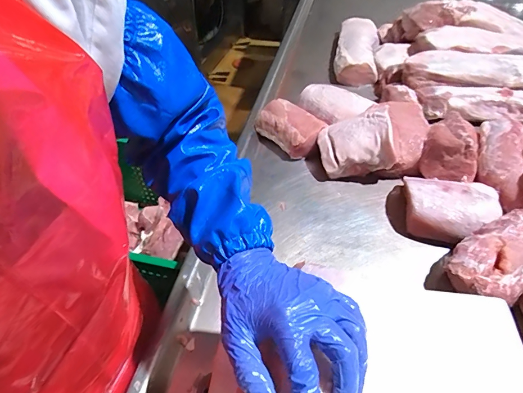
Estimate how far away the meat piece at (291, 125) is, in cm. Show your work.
Edges: (259, 111), (314, 145)
True size ≈ 14.7 cm
Size in pixels = √((314 − 259)² + (145 − 111)²) = 65 px
Focal length ≈ 350 px
Distance = focal length × true size ÷ size in pixels = 350 × 14.7 ÷ 65 = 79.2 cm
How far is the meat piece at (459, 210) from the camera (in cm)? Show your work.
Edges: (406, 206), (502, 215)
True size ≈ 17.0 cm
Size in pixels = √((502 − 406)² + (215 − 206)²) = 96 px
Distance = focal length × true size ÷ size in pixels = 350 × 17.0 ÷ 96 = 62.0 cm
